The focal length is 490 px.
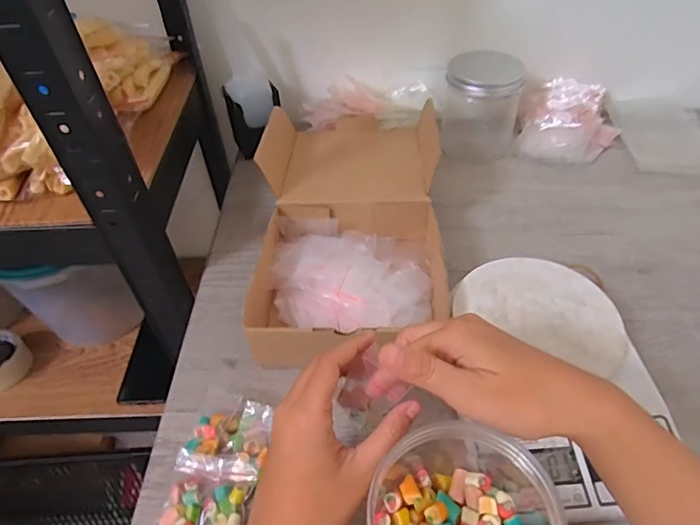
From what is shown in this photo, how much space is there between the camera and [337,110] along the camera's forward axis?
2.051 feet

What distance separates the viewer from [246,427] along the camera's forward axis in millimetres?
378

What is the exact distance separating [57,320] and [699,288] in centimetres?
86.0

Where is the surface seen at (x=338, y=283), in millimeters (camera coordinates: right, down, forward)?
(-11, 20, 456)

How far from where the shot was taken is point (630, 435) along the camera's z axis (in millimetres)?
241

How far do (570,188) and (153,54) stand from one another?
51.8 cm

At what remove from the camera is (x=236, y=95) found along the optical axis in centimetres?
60.7

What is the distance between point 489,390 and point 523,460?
0.038 m

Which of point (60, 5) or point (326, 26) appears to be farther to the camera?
point (326, 26)

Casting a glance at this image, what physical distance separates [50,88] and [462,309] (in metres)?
0.353

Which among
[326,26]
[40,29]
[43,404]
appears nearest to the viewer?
[40,29]

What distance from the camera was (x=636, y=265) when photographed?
1.613ft

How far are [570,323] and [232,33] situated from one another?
519 millimetres

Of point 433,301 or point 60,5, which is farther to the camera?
point 433,301

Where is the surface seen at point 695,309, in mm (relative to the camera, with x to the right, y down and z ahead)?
(319, 44, 453)

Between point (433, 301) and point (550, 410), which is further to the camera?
point (433, 301)

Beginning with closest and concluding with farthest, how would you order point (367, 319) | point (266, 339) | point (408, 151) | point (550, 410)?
1. point (550, 410)
2. point (266, 339)
3. point (367, 319)
4. point (408, 151)

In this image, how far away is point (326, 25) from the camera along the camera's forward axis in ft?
2.081

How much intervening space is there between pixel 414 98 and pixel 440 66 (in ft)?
0.183

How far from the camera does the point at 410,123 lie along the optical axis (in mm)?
609

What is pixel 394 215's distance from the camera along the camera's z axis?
502 mm

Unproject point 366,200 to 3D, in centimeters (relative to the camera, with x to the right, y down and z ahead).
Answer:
(1.7, -6.4, 50.2)

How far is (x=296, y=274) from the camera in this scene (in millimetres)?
465
